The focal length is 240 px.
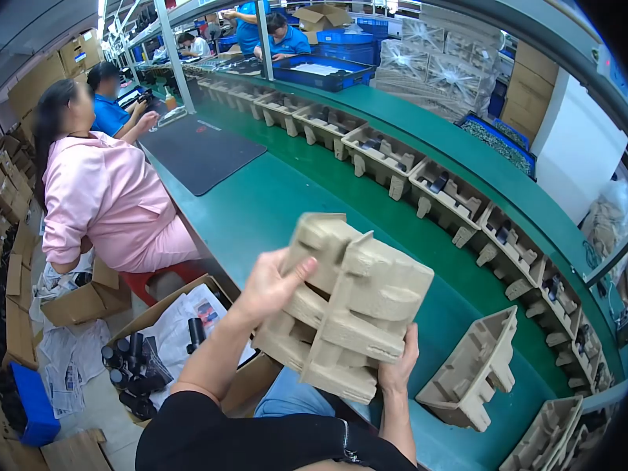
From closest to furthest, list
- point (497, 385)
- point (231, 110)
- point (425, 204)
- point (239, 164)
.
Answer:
point (497, 385) < point (425, 204) < point (239, 164) < point (231, 110)

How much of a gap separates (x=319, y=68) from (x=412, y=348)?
5.261 feet

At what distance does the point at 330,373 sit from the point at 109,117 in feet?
4.83

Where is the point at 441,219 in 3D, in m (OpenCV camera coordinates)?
(0.348, -0.045, 0.586)

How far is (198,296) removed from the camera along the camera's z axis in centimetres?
84.2

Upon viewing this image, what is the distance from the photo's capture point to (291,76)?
1.23m

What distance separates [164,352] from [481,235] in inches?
42.21

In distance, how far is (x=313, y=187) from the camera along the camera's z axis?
0.67m

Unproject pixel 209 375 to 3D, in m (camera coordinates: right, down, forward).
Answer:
(-0.145, 0.201, 0.280)

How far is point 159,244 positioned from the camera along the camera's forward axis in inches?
28.96

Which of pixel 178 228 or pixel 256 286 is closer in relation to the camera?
pixel 256 286

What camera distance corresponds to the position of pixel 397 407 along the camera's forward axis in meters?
0.29

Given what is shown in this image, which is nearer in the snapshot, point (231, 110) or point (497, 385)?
point (497, 385)

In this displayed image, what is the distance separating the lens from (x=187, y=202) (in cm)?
66.6

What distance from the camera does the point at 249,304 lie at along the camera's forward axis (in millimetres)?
272

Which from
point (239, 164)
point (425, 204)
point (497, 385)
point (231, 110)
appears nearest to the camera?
point (497, 385)

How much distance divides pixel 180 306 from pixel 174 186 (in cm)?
46.9

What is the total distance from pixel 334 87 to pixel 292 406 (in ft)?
4.24

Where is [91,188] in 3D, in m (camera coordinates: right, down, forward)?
(-0.590, -0.134, 0.427)

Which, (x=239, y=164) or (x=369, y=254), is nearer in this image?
(x=369, y=254)

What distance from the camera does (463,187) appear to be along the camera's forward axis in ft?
1.88

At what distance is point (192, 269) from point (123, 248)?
0.45 meters

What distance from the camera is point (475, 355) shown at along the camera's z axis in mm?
358
